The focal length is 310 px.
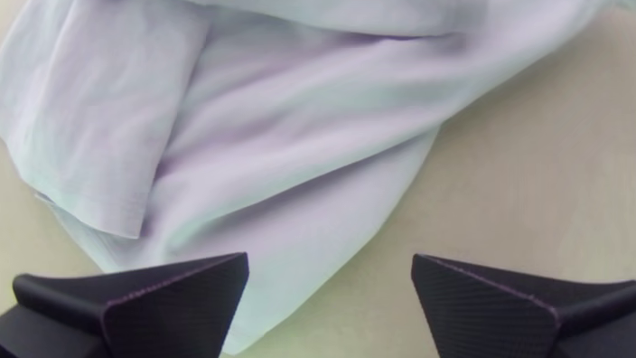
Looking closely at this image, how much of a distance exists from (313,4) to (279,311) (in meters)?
0.159

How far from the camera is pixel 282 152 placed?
0.492 ft

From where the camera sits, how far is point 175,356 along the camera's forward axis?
6.2 cm

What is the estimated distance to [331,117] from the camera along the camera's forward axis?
0.500 feet

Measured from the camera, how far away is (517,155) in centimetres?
17.7

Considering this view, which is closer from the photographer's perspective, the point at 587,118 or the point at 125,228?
the point at 125,228

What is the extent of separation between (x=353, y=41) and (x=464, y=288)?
0.132 metres

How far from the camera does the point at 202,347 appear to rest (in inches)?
2.95

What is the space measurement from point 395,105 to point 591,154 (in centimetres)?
19.7

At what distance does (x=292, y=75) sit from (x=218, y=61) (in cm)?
4.2

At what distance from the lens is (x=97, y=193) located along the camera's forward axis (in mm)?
138

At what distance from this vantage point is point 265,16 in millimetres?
154

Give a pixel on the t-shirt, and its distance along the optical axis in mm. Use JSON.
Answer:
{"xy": [306, 140], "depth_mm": 152}

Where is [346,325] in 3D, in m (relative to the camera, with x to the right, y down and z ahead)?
(0.016, 0.083, 0.164)

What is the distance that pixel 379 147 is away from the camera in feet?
0.499

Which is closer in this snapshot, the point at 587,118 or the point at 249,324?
the point at 249,324

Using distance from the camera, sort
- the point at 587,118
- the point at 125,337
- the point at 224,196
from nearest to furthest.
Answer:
the point at 125,337 → the point at 224,196 → the point at 587,118

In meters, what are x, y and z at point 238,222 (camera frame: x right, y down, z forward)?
(-0.039, 0.021, 0.149)
